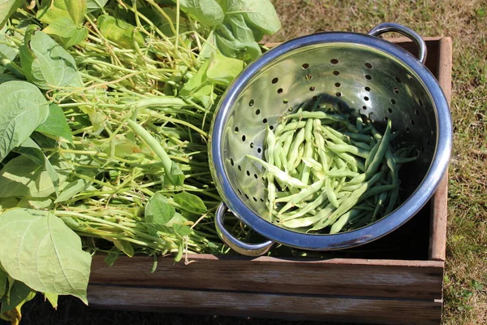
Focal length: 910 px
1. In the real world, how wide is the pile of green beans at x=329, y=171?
19.7 cm.
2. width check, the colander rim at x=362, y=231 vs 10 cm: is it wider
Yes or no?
Yes.
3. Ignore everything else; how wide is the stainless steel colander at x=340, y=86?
28.1 cm.
